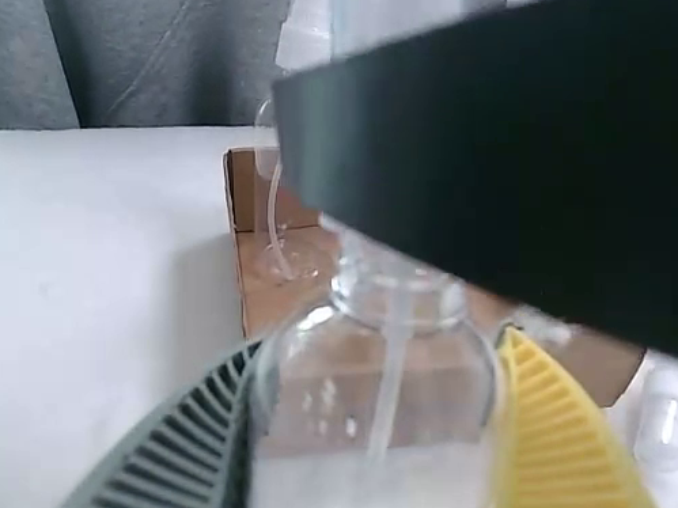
Query: Let me know the depth of the point at (200, 342). Use centimetres. Leave out the unit.
Result: 32
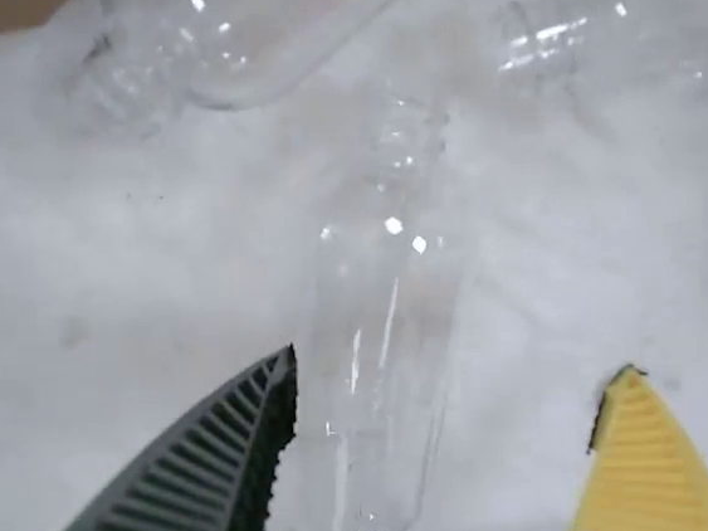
Query: Let me know the depth of the point at (475, 477). Use centimetres. Leave out the unit.
Result: 19
